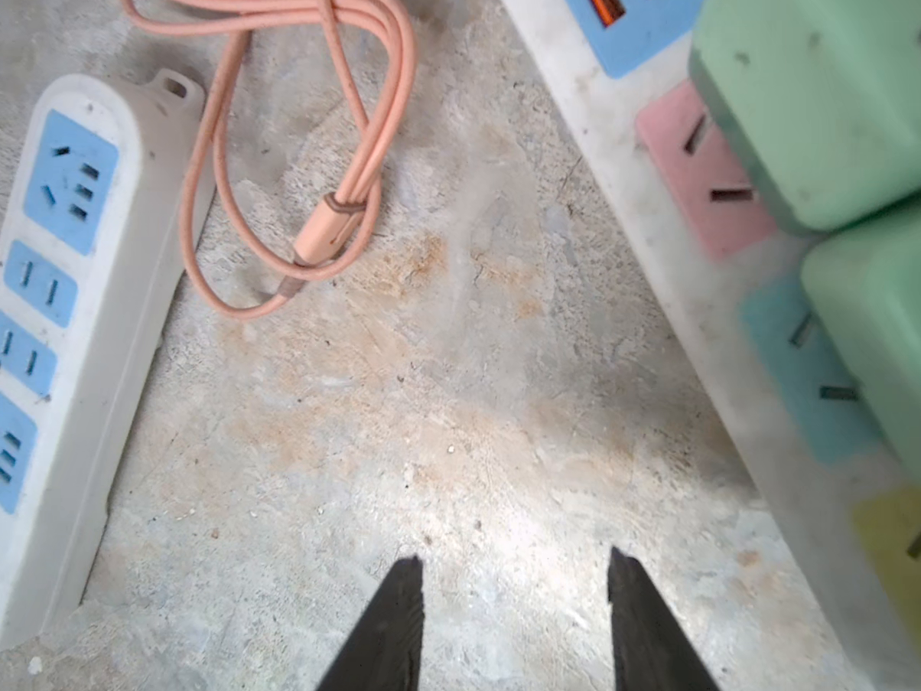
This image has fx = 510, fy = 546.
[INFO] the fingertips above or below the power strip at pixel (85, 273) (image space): below
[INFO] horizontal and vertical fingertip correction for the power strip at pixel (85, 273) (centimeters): left: 13.1, then up: 2.1
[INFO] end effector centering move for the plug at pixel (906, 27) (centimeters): right: 4.2, then up: 8.7
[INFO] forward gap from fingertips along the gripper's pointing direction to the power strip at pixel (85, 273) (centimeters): 8.6
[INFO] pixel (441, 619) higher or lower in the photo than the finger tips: lower
